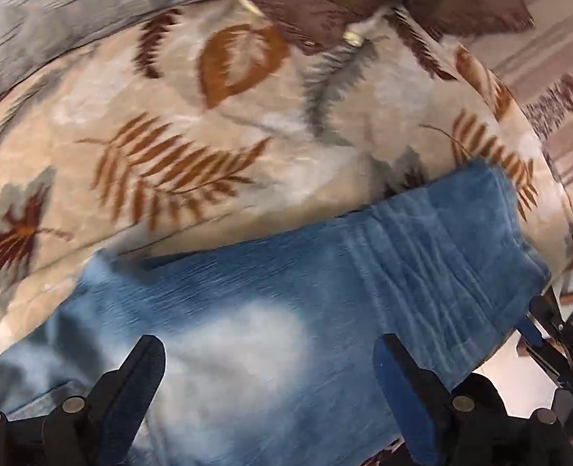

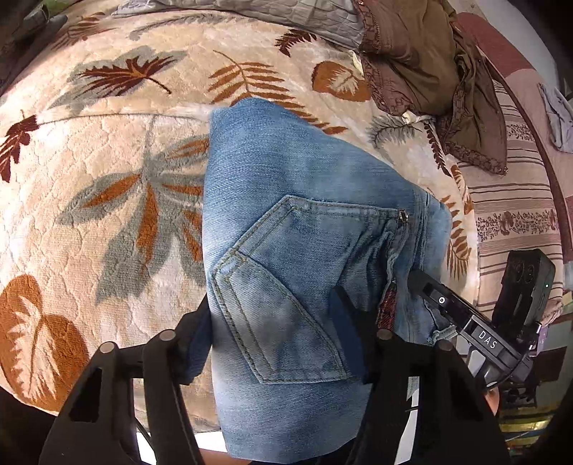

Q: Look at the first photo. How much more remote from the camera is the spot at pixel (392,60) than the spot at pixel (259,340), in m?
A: approx. 0.167 m
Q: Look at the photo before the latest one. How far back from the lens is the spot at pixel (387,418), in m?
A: approx. 0.212 m
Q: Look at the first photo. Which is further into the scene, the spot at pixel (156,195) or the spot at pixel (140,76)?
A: the spot at pixel (140,76)
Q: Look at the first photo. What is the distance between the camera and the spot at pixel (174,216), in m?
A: approx. 0.251 m
